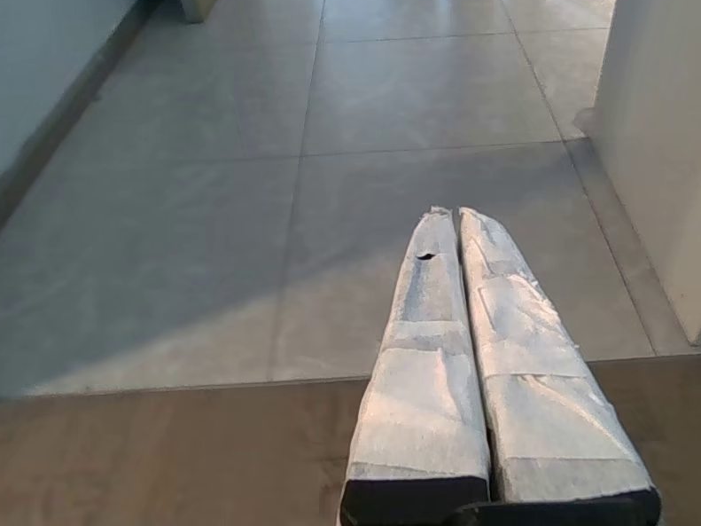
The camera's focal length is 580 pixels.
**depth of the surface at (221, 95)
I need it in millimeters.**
1635 millimeters

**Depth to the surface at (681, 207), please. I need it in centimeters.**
89.3 centimeters

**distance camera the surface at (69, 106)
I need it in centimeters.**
157.7 centimeters

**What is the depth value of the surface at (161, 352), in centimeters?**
100.1 centimeters

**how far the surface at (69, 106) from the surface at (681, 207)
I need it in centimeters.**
147.8 centimeters

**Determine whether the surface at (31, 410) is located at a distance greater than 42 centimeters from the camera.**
yes

